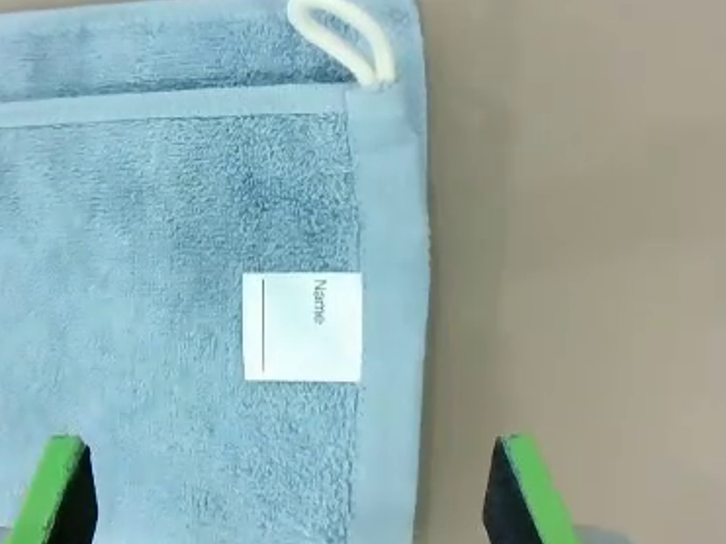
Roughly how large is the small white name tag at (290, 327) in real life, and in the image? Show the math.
Real size ≈ 3.5 cm
Edge pixels: (243, 327), (361, 327)
Size in the image = 361 - 243 = 118 px
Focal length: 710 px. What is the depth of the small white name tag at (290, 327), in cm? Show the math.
Depth = focal length × real size / size in the image = 710 × 3.5 / 118 = 21.1 cm
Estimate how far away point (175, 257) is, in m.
0.211
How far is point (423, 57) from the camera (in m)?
0.189
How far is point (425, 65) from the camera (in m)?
0.190
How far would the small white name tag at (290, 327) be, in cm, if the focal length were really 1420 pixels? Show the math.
Depth = focal length × real size / size in the image = 1420 × 3.5 / 118 = 42.1 cm
